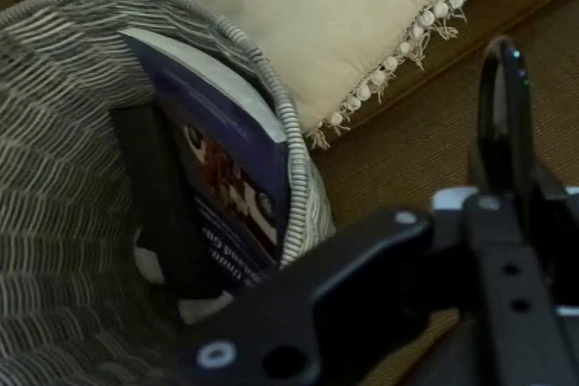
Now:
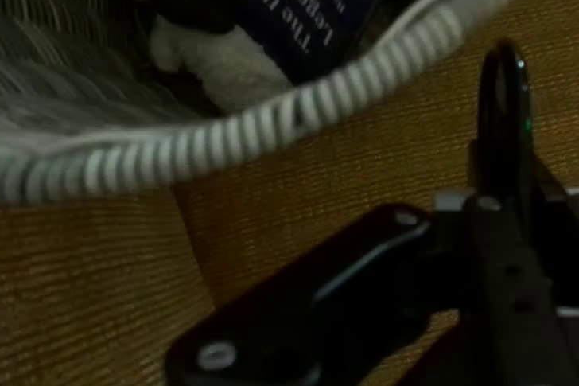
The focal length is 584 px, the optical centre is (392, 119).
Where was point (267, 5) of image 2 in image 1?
[236, 277]
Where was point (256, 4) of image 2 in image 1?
[230, 277]
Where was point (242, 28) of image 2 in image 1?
[227, 291]
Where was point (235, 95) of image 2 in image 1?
hidden
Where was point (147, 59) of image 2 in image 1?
[180, 318]
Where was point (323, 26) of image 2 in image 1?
hidden
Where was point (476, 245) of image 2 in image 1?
on the gripper
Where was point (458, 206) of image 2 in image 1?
on the gripper
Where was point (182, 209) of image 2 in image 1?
out of view
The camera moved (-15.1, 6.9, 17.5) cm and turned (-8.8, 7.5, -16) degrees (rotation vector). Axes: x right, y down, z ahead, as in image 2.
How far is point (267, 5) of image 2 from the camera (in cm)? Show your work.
In image 1: (236, 277)
Lens distortion: small
Without the rotation = (236, 277) rotated by (8.8, -7.5, 16) degrees = (130, 130)
Parallax in x = 130 - 267 = -137 px
Pixels from centre = 130 - 392 = -262 px
Depth = (focal length * move right - pixels from centre * move ahead) / parallax = (584 * (-15.1) - (-262) * 17.5) / (-137) = (-8818.4 - (-4585)) / (-137) = -4233.4 / (-137) = 30.9 cm
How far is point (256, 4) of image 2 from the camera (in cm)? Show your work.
In image 1: (230, 277)
Lens distortion: small
Without the rotation = (230, 277) rotated by (8.8, -7.5, 16) degrees = (123, 128)
Parallax in x = 123 - 256 = -133 px
Pixels from centre = 123 - 392 = -269 px
Depth = (focal length * move right - pixels from centre * move ahead) / parallax = (584 * (-15.1) - (-269) * 17.5) / (-133) = (-8818.4 - (-4707.5)) / (-133) = -4110.9 / (-133) = 30.9 cm
